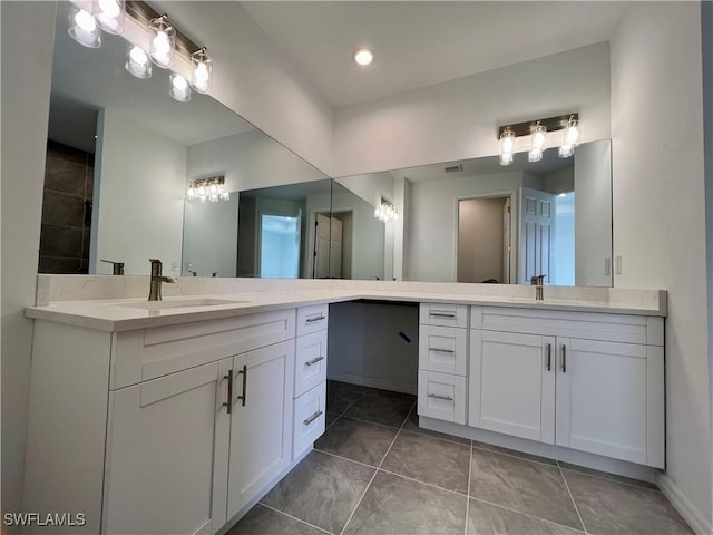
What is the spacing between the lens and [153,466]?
2.50 feet

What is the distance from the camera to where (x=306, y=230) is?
2416 mm

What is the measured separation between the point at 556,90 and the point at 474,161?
70cm

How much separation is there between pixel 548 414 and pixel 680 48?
1.78 m

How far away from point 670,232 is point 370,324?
1969 mm

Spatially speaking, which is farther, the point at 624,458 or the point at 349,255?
the point at 349,255

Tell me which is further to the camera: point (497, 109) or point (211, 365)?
point (497, 109)

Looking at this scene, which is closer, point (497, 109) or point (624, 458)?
point (624, 458)

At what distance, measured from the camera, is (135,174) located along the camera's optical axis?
1210mm

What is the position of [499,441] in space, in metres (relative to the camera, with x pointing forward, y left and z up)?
(1.62, -0.84, -1.02)

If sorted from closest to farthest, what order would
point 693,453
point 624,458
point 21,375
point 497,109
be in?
1. point 21,375
2. point 693,453
3. point 624,458
4. point 497,109

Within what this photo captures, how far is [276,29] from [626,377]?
9.52ft

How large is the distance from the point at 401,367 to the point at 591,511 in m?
1.41

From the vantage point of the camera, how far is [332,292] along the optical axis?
7.34 feet

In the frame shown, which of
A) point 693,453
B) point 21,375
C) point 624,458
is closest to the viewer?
point 21,375

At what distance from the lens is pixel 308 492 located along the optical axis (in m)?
1.22

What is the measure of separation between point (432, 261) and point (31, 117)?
2284 mm

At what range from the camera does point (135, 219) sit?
121 centimetres

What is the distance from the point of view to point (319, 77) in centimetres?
236

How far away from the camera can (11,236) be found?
850mm

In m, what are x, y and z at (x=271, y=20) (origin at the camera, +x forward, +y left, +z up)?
(1.83, 0.56, 1.64)

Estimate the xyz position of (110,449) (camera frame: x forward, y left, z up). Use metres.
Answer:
(0.67, 0.60, -0.44)

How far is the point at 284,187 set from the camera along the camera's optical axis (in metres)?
2.15
